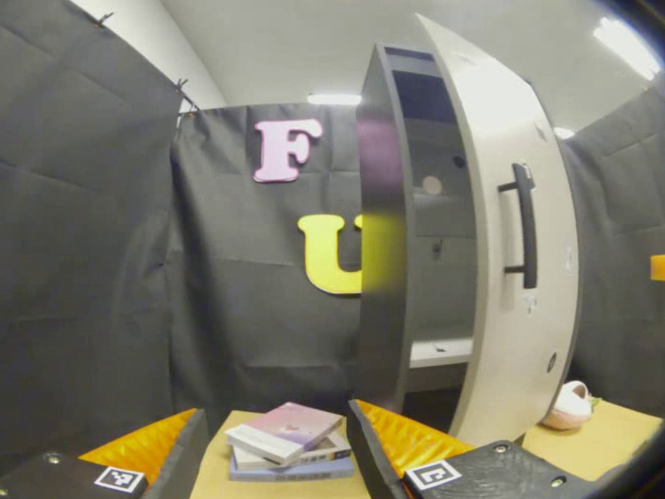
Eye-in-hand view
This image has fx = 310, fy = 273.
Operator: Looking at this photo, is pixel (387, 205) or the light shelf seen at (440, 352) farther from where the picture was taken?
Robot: pixel (387, 205)
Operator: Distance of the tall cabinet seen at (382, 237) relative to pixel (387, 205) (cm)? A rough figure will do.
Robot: 8 centimeters
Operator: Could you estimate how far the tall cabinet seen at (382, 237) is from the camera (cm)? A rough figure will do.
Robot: 59 centimeters
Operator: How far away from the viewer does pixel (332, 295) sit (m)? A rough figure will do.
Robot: 1.05 meters
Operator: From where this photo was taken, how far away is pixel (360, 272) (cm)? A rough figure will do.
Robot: 109 centimeters
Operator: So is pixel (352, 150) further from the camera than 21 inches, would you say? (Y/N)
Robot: Y
